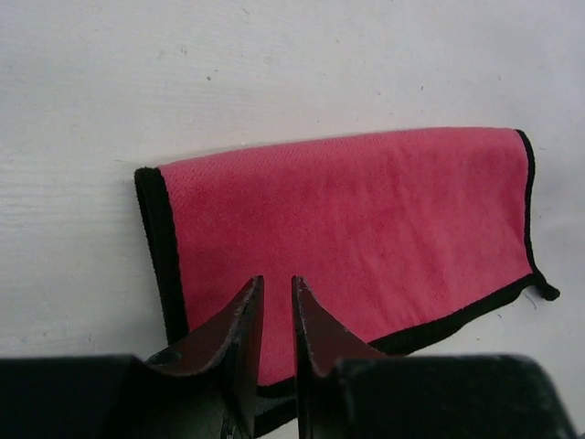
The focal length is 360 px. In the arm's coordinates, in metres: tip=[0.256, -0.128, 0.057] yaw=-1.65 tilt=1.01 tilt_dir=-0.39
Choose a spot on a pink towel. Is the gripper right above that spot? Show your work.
Pink towel: pixel (403, 224)
Where the gripper would land: (242, 275)
Gap right in the picture ~ 0.109 m
Gap up in the picture ~ 0.032 m
Picture right, in the arm's axes = (cos(yaw), sin(yaw)) = (cos(-1.65), sin(-1.65)) = (-0.079, -0.997)
Picture up, in the arm's axes = (-sin(yaw), cos(yaw)) = (0.997, -0.079)
Move = gap right * picture right + gap up * picture up = 0.109 * (-0.079, -0.997) + 0.032 * (0.997, -0.079) = (0.023, -0.111) m
New position = tip + move = (0.256, -0.128) + (0.023, -0.111) = (0.279, -0.239) m
Distance to move = sqrt(0.023**2 + (-0.111)**2) = 0.113 m
Lined up (within 0.02 m)? 0.113 >= 0.02, so no
